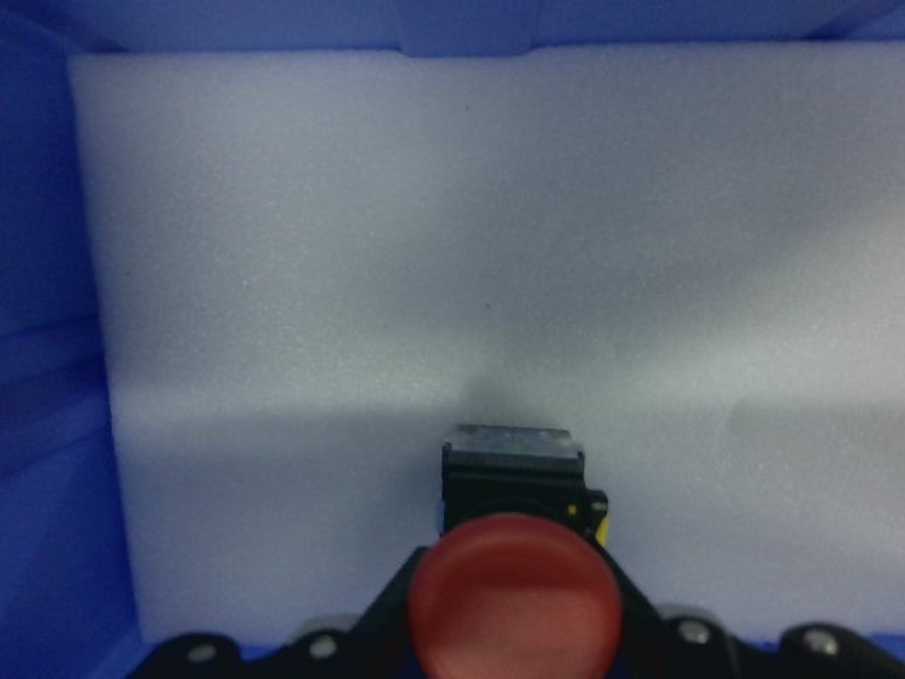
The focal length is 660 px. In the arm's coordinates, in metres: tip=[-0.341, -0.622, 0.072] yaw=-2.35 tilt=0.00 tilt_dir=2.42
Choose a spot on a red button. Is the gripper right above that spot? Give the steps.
Red button: at (516, 601)
Where the gripper would land: (503, 576)
Offset right in the image ≈ 0.001 m
Offset up in the image ≈ 0.013 m, ignoring height (the point only appears below the landing spot because of the viewpoint)
Image right, in the arm's axes = (cos(yaw), sin(yaw)) = (cos(-2.35), sin(-2.35)) = (-0.703, -0.711)
Image up, in the arm's axes = (-sin(yaw), cos(yaw)) = (0.711, -0.703)
Move = offset right × image right + offset up × image up = 0.001 × (-0.703, -0.711) + 0.013 × (0.711, -0.703) = (0.009, -0.010) m
Goal = tip + move = (-0.341, -0.622) + (0.009, -0.010) = (-0.332, -0.632) m
Length of the move = √(0.009² + (-0.010)²) = 0.013 m
Lined up (within 0.02 m)? 0.013 < 0.02, so yes
